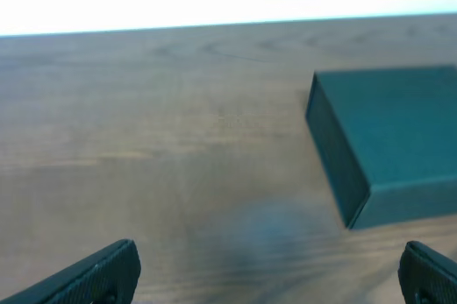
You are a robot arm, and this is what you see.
Q: Straight-line distance, gripper fingertips to the box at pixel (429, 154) in m? Answer in a sentence.
A: It's 0.239 meters.
